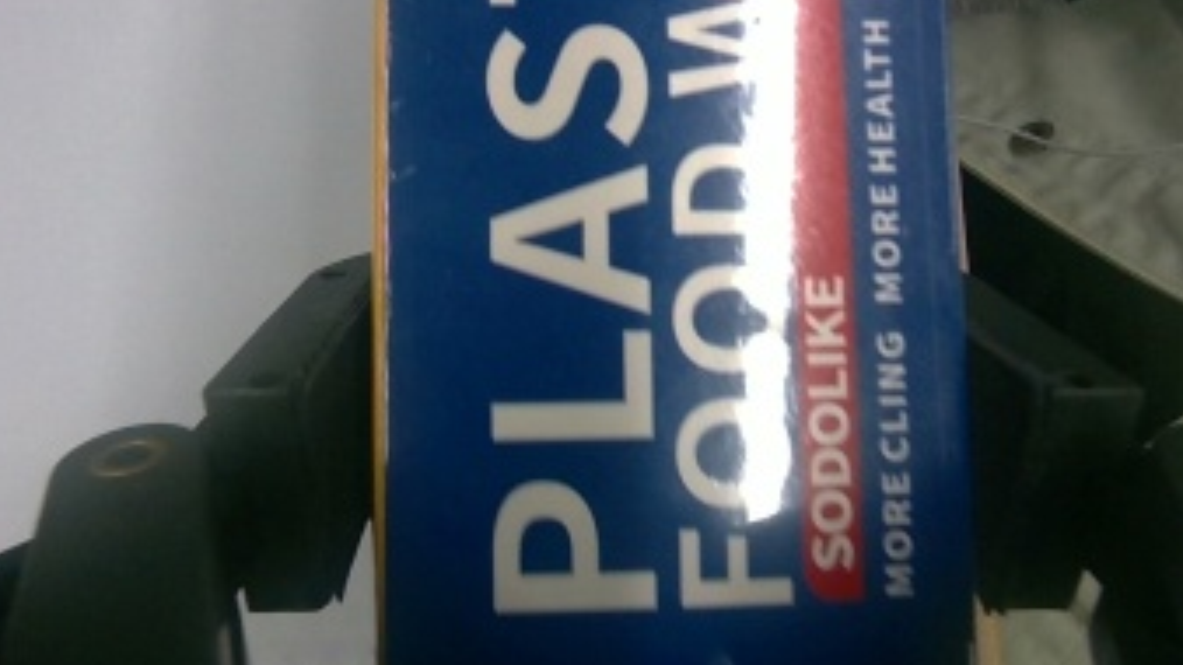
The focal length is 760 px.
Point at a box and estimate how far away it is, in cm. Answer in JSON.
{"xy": [677, 544], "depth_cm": 7.3}
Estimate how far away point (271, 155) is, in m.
0.268
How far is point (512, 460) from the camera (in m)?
0.073
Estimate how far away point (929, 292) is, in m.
0.077
